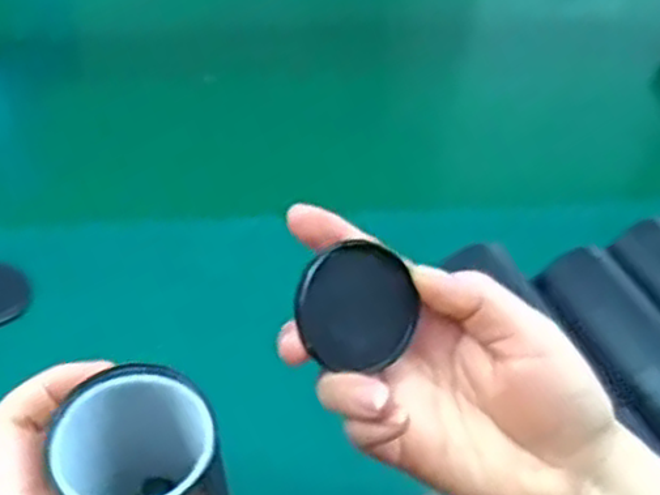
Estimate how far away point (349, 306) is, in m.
0.33
